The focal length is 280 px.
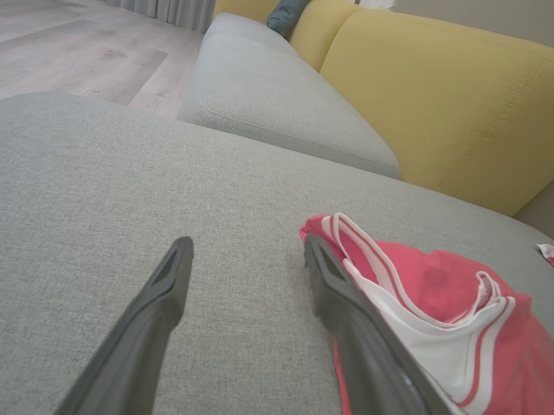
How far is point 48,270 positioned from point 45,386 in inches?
2.81

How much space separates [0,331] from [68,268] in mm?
49

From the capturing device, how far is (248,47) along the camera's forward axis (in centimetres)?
118.0

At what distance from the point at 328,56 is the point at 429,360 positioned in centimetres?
161.1

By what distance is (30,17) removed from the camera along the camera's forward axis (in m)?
1.724

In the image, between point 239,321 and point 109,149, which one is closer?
point 239,321

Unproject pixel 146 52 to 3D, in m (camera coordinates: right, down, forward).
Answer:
(-0.922, -1.100, 1.929)

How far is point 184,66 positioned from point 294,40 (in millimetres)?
837

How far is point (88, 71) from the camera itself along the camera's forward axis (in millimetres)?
1348

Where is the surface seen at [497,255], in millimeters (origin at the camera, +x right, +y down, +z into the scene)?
(298, 66, 401)

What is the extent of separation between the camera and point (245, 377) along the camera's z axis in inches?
6.45

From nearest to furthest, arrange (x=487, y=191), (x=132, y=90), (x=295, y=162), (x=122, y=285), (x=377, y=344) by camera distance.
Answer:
1. (x=377, y=344)
2. (x=122, y=285)
3. (x=295, y=162)
4. (x=487, y=191)
5. (x=132, y=90)

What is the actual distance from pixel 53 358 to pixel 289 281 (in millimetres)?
163

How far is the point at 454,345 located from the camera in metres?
0.188

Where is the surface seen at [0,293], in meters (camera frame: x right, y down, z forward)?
(-0.162, 0.051, 0.142)

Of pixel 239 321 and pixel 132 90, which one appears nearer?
pixel 239 321

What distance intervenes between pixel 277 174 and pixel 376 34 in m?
1.074

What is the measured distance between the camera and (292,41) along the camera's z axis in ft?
7.217

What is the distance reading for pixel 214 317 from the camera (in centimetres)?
18.3

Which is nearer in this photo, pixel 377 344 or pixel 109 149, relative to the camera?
pixel 377 344

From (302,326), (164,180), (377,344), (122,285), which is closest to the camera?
(377,344)

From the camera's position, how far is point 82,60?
4.717ft

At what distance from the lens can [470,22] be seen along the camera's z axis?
1.137 meters
